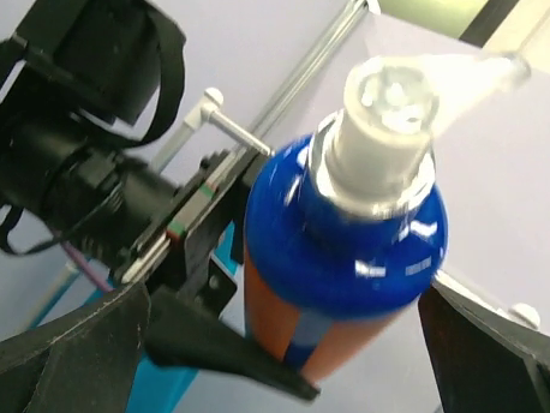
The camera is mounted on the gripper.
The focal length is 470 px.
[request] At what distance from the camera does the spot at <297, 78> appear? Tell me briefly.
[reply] Approximately 95.3 centimetres.
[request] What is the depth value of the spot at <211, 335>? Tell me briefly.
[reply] It's roughly 18.0 centimetres from the lens.
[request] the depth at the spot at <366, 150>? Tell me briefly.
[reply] 8.0 centimetres.
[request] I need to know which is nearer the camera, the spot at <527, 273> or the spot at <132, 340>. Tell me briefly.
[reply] I'd say the spot at <132, 340>.
